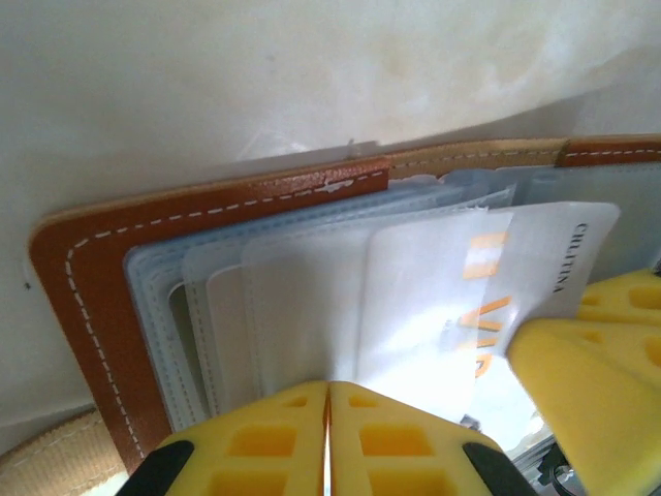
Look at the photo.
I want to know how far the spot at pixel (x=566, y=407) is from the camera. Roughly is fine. Around 9 centimeters.
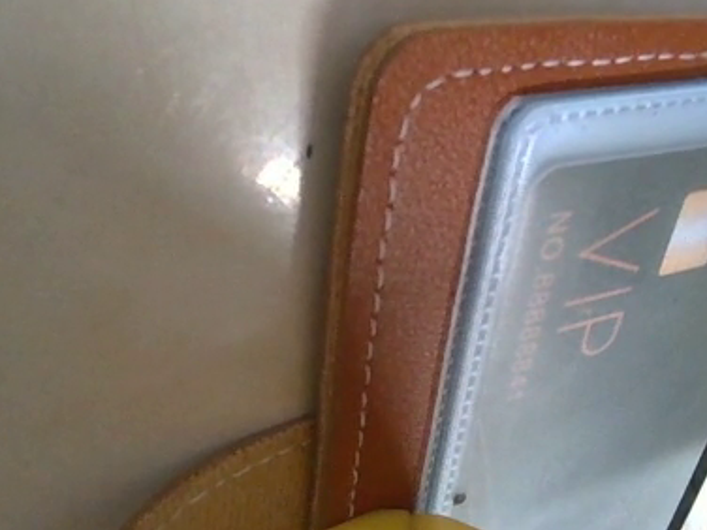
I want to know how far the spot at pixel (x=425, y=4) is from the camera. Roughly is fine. Around 6 centimeters.
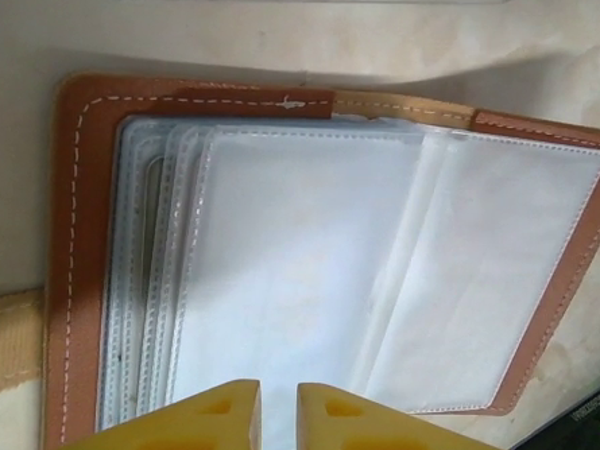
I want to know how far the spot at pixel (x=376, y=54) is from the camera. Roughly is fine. Around 12 centimeters.
